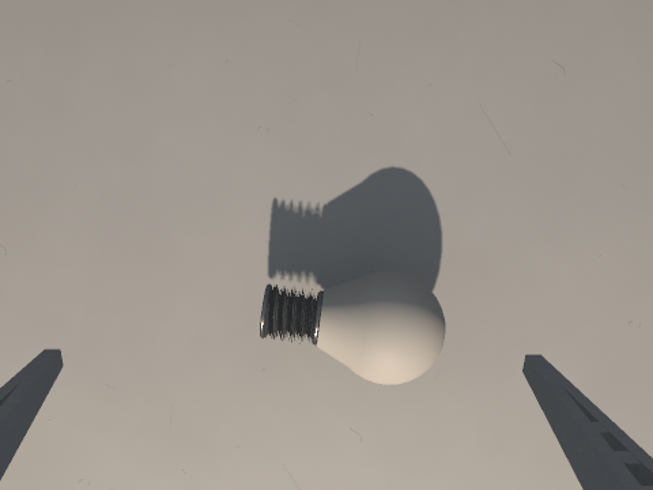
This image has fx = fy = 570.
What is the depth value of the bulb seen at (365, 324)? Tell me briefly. Roughly 23.9 cm from the viewpoint.
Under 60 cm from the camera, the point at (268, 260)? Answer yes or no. Yes.
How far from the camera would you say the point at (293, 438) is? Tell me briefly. About 29.2 cm.
